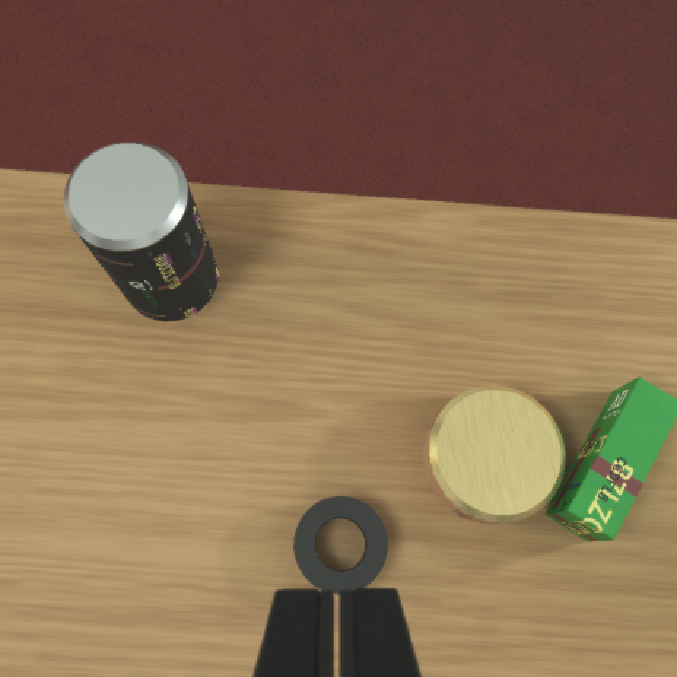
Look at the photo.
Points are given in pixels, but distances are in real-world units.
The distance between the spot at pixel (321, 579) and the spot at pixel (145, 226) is 227 mm.
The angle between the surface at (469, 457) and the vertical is 90 deg.
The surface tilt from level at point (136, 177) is 0 deg.
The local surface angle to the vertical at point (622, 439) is 90 deg.
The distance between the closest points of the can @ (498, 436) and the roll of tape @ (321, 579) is 40 mm.
